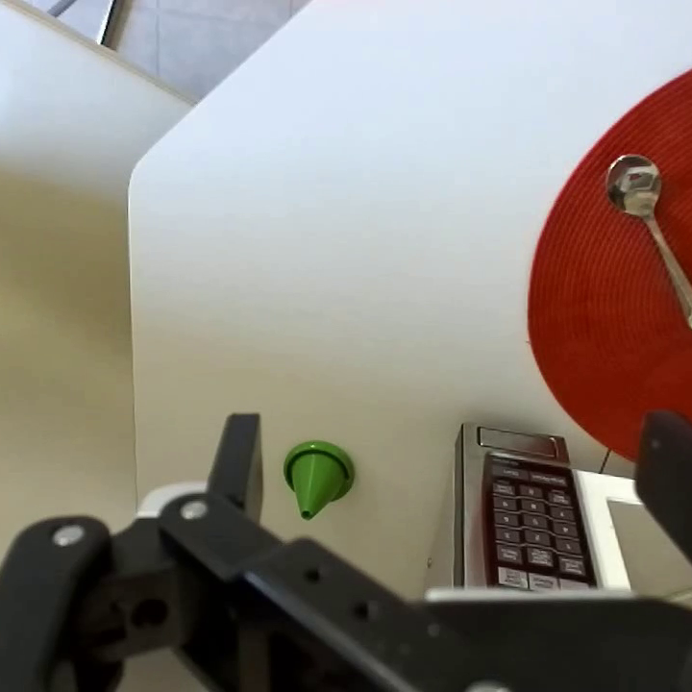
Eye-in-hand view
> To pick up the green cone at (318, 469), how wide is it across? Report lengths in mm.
approximately 63 millimeters
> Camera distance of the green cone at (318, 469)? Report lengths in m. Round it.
approximately 0.67 meters
